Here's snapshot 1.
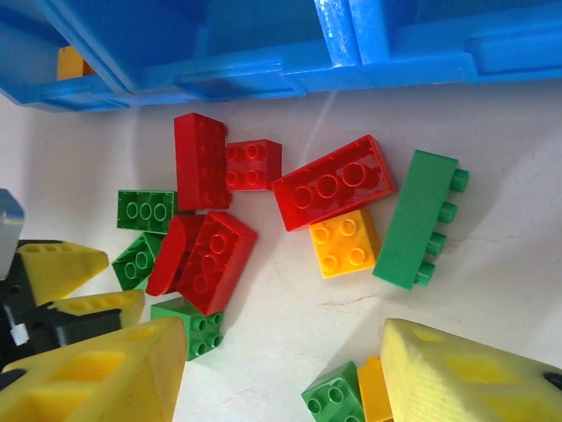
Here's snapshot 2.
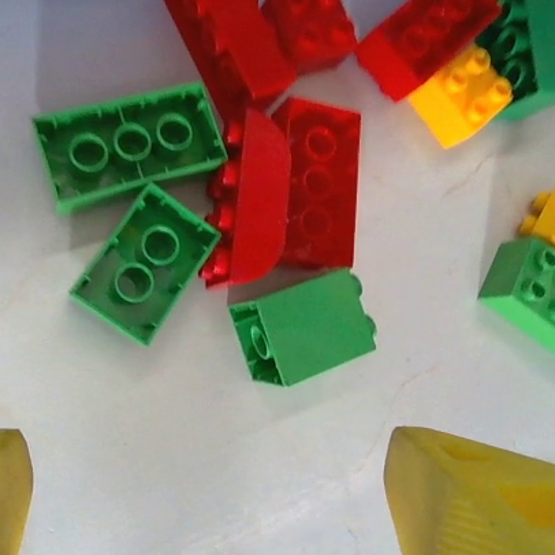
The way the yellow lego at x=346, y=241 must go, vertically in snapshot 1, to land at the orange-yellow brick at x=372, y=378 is down.
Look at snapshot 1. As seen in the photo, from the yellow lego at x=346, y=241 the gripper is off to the left.
